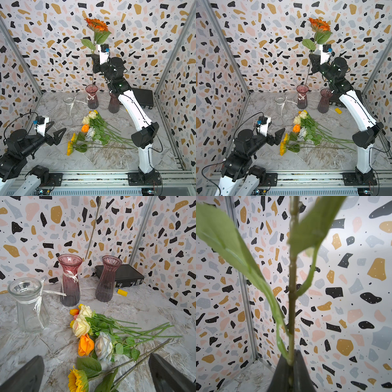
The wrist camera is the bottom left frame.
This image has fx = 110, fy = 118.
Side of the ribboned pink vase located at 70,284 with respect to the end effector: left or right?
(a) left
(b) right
(a)
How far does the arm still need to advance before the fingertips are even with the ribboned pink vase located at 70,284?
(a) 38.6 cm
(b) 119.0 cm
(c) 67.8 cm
(a)
